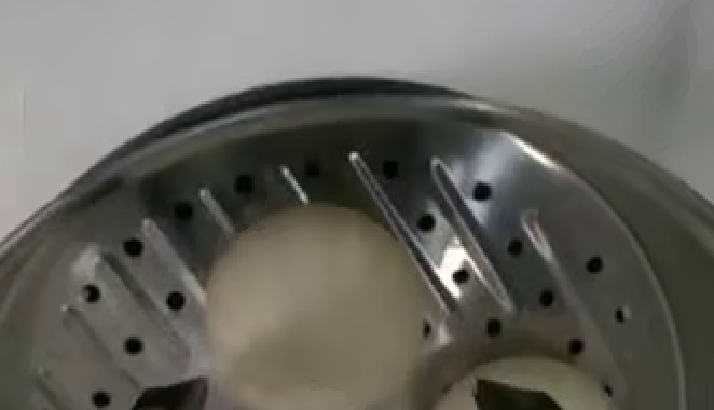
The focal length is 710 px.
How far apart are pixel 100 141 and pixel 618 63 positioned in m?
0.295

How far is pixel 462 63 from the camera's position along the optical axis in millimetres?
402

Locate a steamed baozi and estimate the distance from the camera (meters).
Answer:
(307,313), 0.211 meters

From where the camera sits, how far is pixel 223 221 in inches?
9.95

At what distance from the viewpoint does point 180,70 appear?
37.5 centimetres

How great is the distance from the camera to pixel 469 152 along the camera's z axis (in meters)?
0.258

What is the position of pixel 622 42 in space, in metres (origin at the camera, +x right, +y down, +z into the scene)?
(0.150, -0.092, 0.416)

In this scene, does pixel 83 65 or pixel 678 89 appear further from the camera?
pixel 678 89

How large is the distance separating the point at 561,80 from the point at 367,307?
0.248m

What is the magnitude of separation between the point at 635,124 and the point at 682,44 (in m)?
0.052

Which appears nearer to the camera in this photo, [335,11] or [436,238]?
[436,238]

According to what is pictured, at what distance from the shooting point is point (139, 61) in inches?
14.58

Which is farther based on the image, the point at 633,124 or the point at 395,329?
the point at 633,124

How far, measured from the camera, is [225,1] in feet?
1.222

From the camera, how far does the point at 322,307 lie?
0.212 metres

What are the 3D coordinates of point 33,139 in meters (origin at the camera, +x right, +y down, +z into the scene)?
(-0.174, -0.035, 0.368)

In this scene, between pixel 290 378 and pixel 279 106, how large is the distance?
8.2 centimetres

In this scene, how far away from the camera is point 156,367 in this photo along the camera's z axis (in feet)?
0.851
